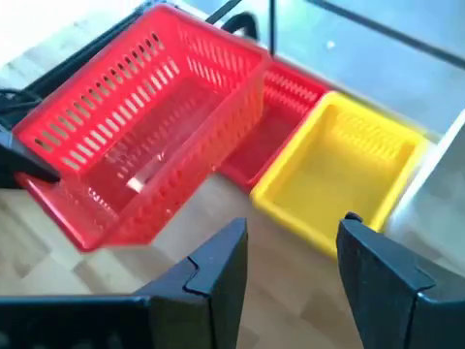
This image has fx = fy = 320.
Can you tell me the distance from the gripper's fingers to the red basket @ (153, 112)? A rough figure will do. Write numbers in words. Twenty-three centimetres.
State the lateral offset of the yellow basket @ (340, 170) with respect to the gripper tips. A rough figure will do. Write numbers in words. Eight centimetres to the right.
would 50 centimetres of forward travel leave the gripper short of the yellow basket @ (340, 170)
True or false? False.
